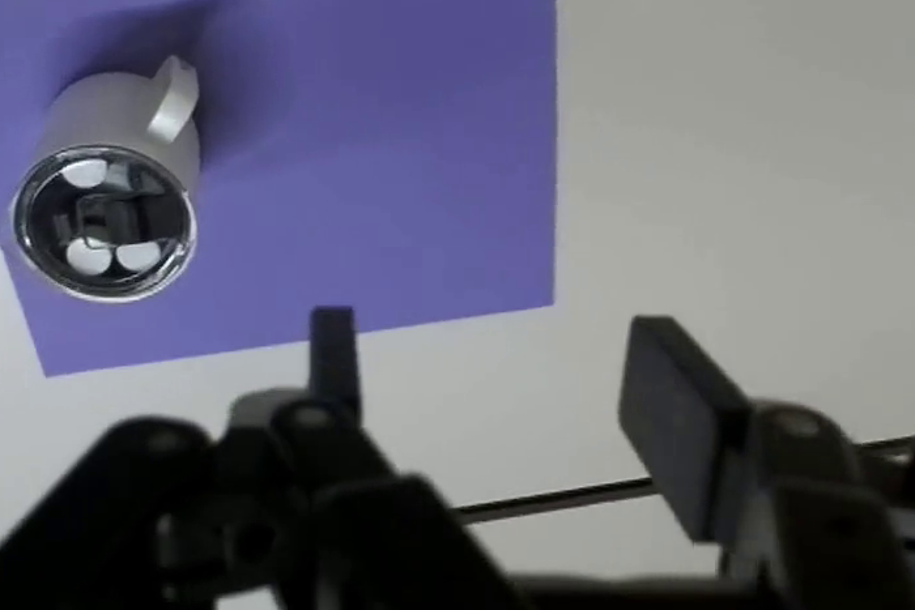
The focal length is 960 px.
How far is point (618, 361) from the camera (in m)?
0.646
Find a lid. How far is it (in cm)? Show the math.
Position in the image: (105, 220)
Opposite edges: (13, 224), (194, 224)
Apparent size = 194 - 13 = 181 px
Physical size ≈ 8.2 cm
Depth = focal length × physical size / apparent size = 960 × 8.2 / 181 = 43.5 cm
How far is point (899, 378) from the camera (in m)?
0.679
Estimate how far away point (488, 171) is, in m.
0.561
